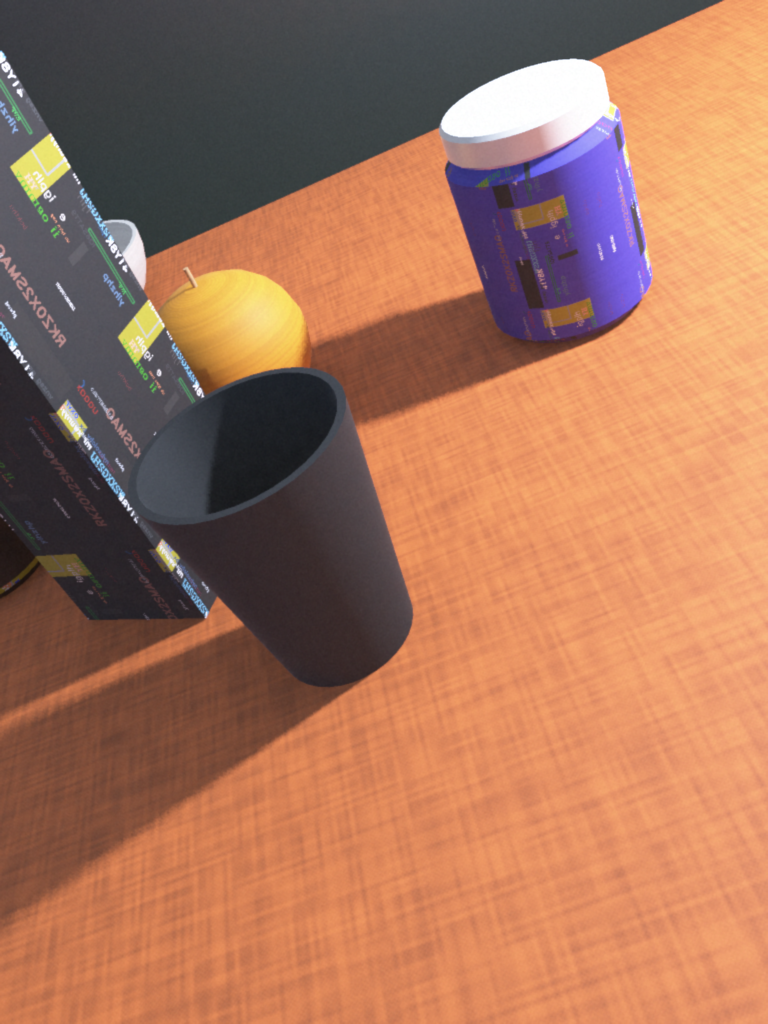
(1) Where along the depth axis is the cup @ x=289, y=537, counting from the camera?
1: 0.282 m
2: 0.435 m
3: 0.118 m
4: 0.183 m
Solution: 1
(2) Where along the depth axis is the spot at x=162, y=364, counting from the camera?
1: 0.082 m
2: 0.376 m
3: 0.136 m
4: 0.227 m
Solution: 2
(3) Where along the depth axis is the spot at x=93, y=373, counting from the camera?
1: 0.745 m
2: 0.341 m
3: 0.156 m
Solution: 2
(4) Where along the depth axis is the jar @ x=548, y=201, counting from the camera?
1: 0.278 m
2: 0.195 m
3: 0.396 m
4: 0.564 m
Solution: 3
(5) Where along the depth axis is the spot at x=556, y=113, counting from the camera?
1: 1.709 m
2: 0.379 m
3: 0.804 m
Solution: 2
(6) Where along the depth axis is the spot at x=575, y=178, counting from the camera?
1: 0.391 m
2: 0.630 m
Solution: 1
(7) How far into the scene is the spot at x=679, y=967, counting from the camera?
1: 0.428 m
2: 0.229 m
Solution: 2
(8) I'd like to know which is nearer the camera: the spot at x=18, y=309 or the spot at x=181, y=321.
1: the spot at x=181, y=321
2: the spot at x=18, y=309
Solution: 2
